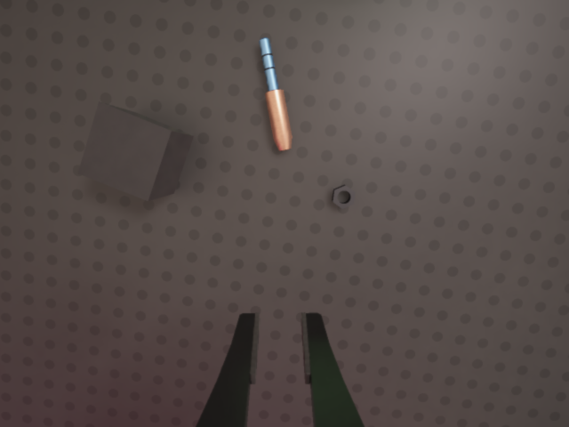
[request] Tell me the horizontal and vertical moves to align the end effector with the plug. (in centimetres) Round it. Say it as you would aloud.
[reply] zero centimetres left, then six centimetres up
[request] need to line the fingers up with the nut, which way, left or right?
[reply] right
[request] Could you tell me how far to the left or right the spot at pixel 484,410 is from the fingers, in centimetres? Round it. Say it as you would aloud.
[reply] fourteen centimetres right
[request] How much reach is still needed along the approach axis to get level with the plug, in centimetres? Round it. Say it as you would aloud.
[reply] eleven centimetres
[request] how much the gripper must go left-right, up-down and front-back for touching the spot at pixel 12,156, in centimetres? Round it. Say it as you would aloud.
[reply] seventeen centimetres left, then three centimetres up, then eleven centimetres forward
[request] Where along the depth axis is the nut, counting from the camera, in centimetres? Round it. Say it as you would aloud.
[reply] twenty centimetres
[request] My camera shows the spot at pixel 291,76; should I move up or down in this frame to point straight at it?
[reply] up
